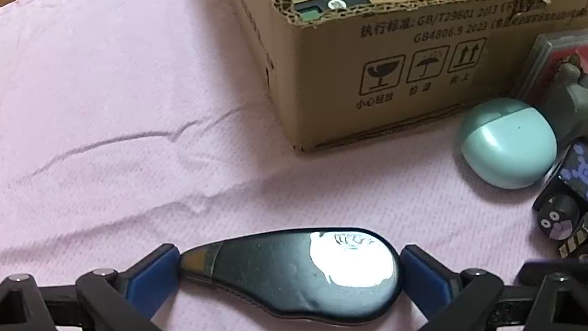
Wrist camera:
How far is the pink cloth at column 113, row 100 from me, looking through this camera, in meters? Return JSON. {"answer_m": 0.205}
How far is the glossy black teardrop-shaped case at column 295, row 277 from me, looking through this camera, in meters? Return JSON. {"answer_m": 0.132}
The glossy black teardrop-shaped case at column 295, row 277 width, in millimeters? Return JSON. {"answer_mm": 33}
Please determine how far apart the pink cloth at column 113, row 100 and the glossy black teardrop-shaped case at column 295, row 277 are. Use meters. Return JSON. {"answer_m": 0.147}
